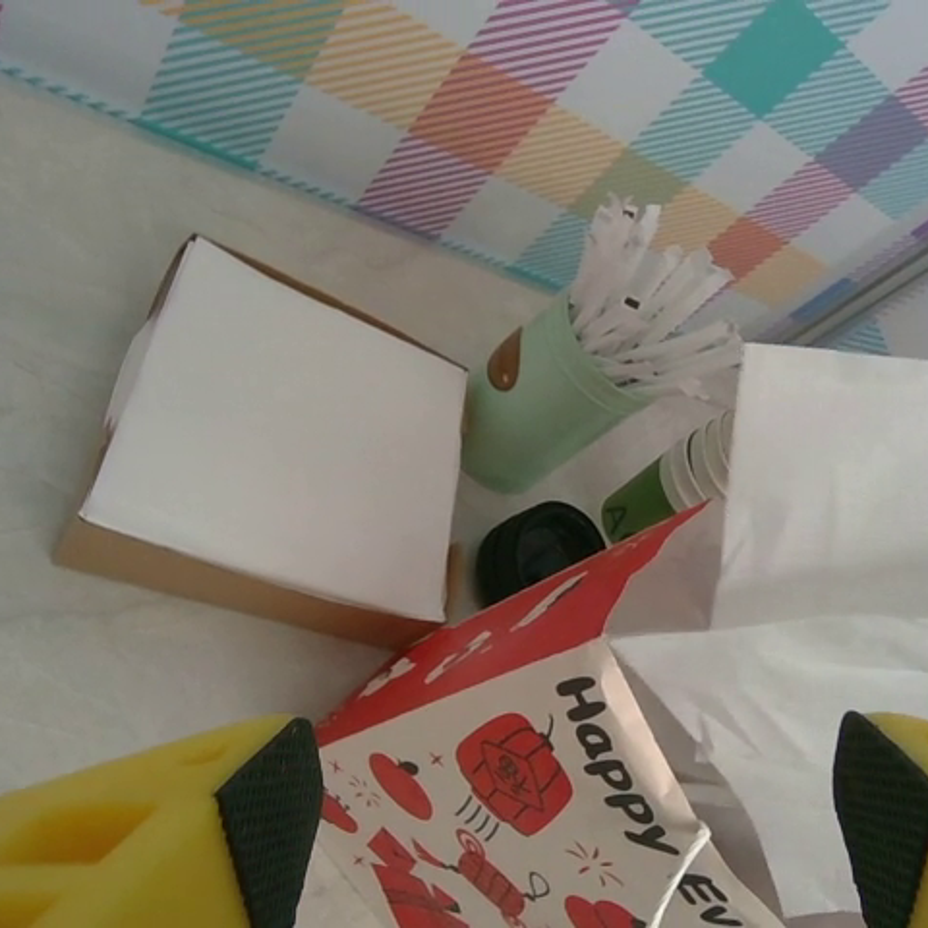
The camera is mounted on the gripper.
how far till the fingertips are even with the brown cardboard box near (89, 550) I'd say 9.8in.
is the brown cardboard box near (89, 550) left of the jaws yep
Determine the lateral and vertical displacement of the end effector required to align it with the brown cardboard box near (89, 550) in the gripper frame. Shift 9.4in left and 5.1in down.
